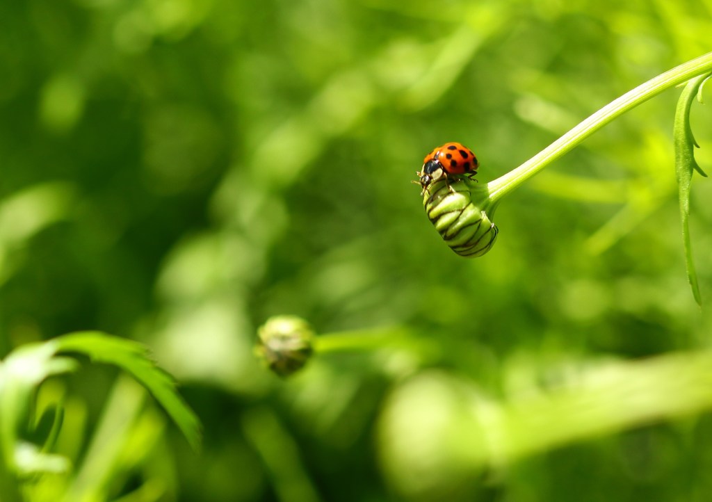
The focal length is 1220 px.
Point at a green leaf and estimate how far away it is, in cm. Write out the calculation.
Pixel: (139, 371)
Endpoints: (76, 332), (199, 422)
Span in pixels = √((199 - 76)² + (422 - 332)²) = 152 px
Physical span ≈ 1.7 cm
Distance = focal length × physical span / span in pixels = 1220 × 1.7 / 152 = 13.6 cm
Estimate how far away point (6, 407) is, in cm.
13.5
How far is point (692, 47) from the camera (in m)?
0.177
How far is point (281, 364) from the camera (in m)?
0.166
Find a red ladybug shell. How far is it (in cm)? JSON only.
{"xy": [453, 158], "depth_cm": 14.1}
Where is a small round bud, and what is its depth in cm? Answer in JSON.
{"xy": [462, 215], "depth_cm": 12.9}
